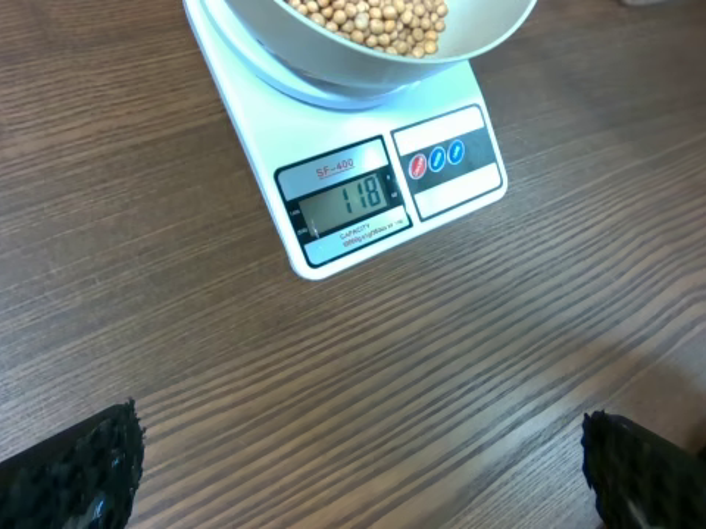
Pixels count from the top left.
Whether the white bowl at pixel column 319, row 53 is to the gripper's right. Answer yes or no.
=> no
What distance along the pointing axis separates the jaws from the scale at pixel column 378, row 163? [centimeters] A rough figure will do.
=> 20 cm
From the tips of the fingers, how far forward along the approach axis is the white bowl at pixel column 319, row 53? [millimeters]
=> 138 mm
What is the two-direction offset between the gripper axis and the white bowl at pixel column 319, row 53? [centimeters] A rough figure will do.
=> left: 2 cm and up: 6 cm
